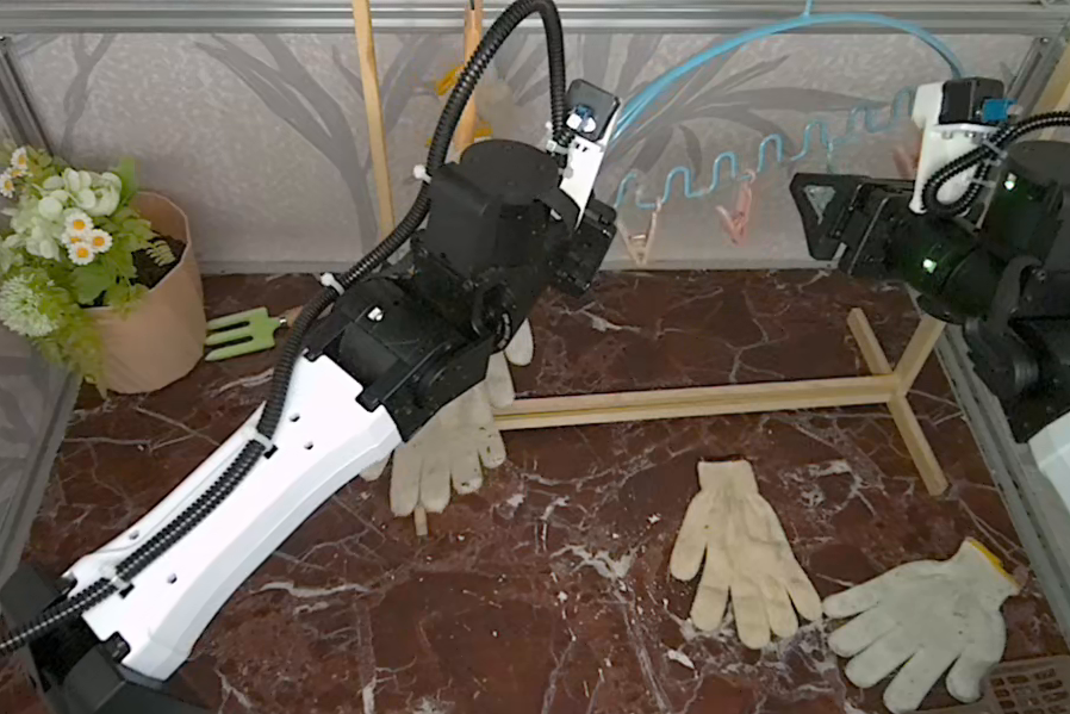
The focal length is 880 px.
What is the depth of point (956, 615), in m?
0.906
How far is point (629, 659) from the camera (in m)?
0.886
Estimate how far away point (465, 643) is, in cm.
89.8
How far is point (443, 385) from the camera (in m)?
0.495
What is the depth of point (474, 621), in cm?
91.1
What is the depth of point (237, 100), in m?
1.065
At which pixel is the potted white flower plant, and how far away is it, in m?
(105, 269), 0.888 m
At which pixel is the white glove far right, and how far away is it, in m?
(907, 624), 0.906 m
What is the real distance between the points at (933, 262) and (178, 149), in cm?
88.8
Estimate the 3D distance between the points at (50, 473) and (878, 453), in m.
0.983
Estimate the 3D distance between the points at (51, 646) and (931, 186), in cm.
61.8
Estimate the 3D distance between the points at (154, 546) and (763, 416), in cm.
82.0
